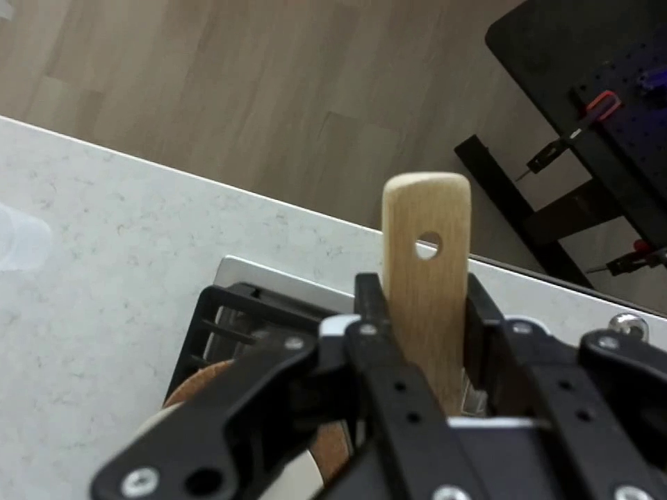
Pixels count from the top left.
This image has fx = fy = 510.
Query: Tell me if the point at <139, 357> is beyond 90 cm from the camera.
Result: No
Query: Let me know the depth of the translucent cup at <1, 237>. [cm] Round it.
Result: Estimated at 55 cm.
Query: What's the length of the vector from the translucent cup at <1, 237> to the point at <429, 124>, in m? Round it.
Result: It's about 1.21 m.
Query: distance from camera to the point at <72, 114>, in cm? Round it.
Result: Around 159 cm.
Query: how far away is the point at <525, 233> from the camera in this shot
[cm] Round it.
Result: Around 135 cm.
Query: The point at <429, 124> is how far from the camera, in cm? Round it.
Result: Depth: 151 cm.
